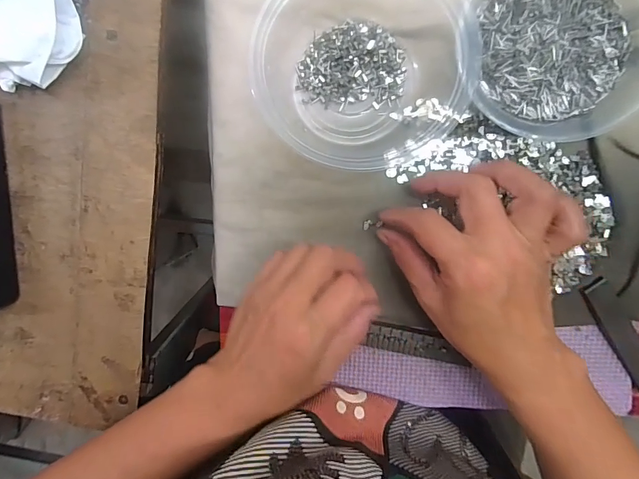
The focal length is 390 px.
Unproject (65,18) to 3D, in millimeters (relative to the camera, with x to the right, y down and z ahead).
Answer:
(-166, -144, 221)

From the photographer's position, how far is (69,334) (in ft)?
0.920

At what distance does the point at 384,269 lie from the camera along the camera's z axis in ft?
1.000

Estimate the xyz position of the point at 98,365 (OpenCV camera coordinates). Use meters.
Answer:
(-0.171, 0.096, 0.289)

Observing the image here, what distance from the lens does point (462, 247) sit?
237mm

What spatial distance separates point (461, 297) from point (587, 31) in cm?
18.9

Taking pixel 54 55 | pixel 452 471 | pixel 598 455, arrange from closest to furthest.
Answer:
pixel 54 55, pixel 598 455, pixel 452 471

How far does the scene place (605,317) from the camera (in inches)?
12.08

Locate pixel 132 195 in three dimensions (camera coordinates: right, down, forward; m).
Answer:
(-0.136, -0.032, 0.264)

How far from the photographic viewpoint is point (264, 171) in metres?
0.287

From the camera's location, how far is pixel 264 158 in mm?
285

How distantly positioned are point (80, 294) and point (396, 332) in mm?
239

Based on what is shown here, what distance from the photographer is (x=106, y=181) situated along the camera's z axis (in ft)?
0.858

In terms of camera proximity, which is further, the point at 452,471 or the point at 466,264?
the point at 452,471

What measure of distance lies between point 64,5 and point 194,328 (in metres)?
0.313

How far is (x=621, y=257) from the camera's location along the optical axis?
295mm

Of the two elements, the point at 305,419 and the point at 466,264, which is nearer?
the point at 466,264

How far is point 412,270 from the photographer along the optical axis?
27.3cm

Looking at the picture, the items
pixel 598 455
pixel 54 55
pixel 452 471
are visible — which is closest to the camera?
pixel 54 55

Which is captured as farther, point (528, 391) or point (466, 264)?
point (528, 391)

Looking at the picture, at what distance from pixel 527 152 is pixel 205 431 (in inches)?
11.29

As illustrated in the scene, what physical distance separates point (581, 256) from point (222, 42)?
0.302 metres

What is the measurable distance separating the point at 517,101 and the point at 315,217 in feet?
0.501
